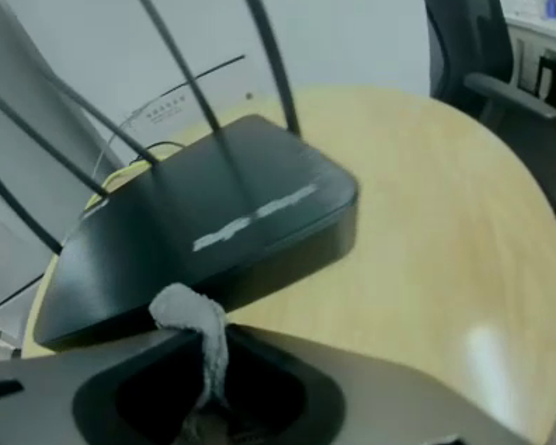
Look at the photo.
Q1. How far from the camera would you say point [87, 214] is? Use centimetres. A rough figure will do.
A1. About 18 cm from the camera.

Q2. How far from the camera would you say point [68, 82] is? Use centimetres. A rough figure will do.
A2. About 27 cm from the camera.

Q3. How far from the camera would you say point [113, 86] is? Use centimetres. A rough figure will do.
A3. About 33 cm from the camera.

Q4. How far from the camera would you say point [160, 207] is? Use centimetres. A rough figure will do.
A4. About 14 cm from the camera.

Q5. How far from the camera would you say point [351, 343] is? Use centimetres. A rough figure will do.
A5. About 10 cm from the camera.

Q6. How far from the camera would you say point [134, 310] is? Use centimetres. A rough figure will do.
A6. About 9 cm from the camera.

